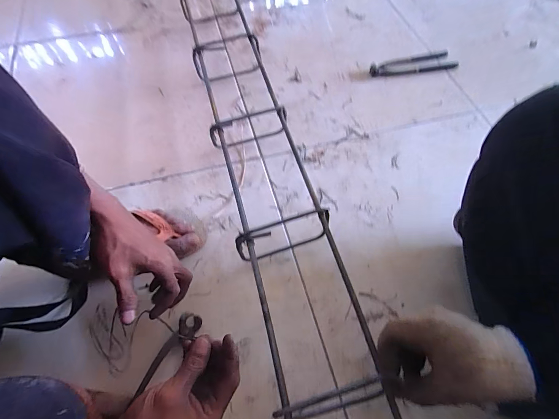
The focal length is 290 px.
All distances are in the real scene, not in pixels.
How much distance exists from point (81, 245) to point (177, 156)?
319 millimetres

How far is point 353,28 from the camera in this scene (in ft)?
2.568

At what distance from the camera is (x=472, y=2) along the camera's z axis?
0.842 metres

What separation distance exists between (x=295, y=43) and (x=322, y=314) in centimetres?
66.8

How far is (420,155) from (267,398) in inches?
19.99

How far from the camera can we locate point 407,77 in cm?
68.6

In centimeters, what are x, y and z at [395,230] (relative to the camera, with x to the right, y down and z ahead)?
(20.2, 3.7, 51.1)

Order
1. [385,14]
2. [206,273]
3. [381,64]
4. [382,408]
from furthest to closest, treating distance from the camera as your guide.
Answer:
[385,14], [381,64], [206,273], [382,408]

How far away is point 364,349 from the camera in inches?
16.41

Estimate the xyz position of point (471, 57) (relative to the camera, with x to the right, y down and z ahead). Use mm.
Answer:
(499, -395, 761)

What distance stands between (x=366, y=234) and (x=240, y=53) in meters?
0.547

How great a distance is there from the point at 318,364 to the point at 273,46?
71.6cm

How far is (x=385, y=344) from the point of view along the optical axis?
32.9 centimetres

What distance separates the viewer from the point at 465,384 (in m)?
0.286

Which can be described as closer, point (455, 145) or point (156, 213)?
point (156, 213)

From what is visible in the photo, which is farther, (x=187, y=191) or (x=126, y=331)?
(x=187, y=191)

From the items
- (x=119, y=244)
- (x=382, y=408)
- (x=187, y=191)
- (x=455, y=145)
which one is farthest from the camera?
(x=455, y=145)

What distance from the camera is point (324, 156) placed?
589 millimetres

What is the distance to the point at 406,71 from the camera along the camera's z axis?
69.2 centimetres

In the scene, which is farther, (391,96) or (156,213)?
(391,96)

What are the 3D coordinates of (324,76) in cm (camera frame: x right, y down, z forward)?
(10.7, -31.4, 69.0)

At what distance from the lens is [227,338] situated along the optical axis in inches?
11.63

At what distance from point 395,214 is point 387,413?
30.1 centimetres
